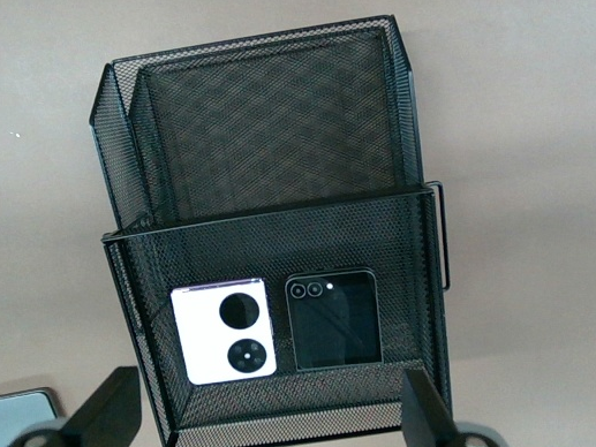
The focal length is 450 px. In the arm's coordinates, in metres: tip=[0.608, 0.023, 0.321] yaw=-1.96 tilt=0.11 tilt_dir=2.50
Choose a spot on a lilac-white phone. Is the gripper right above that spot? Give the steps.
Lilac-white phone: at (224, 331)
Going straight down, the gripper lands at: (299, 208)
Error right in the image ≈ -0.057 m
Error up in the image ≈ -0.071 m
Image right, in the arm's axes = (cos(yaw), sin(yaw)) = (cos(-1.96), sin(-1.96)) = (-0.379, -0.925)
Image up, in the arm's axes = (-sin(yaw), cos(yaw)) = (0.925, -0.379)
Move = error right × image right + error up × image up = -0.057 × (-0.379, -0.925) + (-0.071) × (0.925, -0.379) = (-0.044, 0.080) m
Goal = tip + move = (0.608, 0.023) + (-0.044, 0.080) = (0.564, 0.103) m
Length of the move = √((-0.044)² + 0.080²) = 0.091 m
Lined up (within 0.02 m)? 0.091 ≥ 0.02, so no
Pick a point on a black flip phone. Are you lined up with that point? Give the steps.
Black flip phone: at (333, 322)
Going straight down, the gripper lands at: (299, 208)
Error right in the image ≈ 0.030 m
Error up in the image ≈ -0.063 m
Image right, in the arm's axes = (cos(yaw), sin(yaw)) = (cos(-1.96), sin(-1.96)) = (-0.379, -0.925)
Image up, in the arm's axes = (-sin(yaw), cos(yaw)) = (0.925, -0.379)
Move = error right × image right + error up × image up = 0.030 × (-0.379, -0.925) + (-0.063) × (0.925, -0.379) = (-0.070, -0.004) m
Goal = tip + move = (0.608, 0.023) + (-0.070, -0.004) = (0.538, 0.019) m
Length of the move = √((-0.070)² + (-0.004)²) = 0.070 m
Lined up (within 0.02 m)? 0.070 ≥ 0.02, so no
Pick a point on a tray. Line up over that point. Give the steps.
Tray: at (280, 437)
Going straight down, the gripper lands at: (299, 208)
Error right in the image ≈ -0.014 m
Error up in the image ≈ -0.171 m
Image right, in the arm's axes = (cos(yaw), sin(yaw)) = (cos(-1.96), sin(-1.96)) = (-0.379, -0.925)
Image up, in the arm's axes = (-sin(yaw), cos(yaw)) = (0.925, -0.379)
Move = error right × image right + error up × image up = -0.014 × (-0.379, -0.925) + (-0.171) × (0.925, -0.379) = (-0.153, 0.078) m
Goal = tip + move = (0.608, 0.023) + (-0.153, 0.078) = (0.455, 0.101) m
Length of the move = √((-0.153)² + 0.078²) = 0.172 m
Lined up before the move (within 0.02 m)? 0.172 ≥ 0.02, so no
